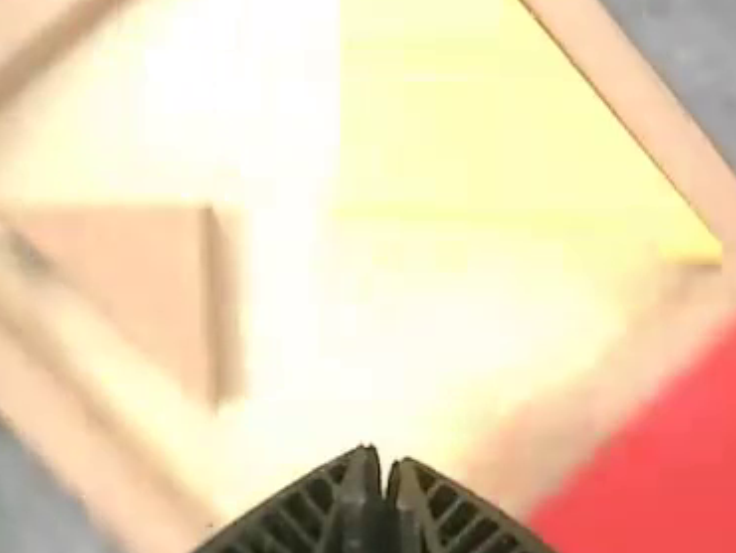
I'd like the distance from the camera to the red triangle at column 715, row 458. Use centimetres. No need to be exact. 16 cm
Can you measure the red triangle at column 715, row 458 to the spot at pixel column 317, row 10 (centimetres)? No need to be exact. 11 cm
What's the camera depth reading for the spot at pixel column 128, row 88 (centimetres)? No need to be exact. 16 cm
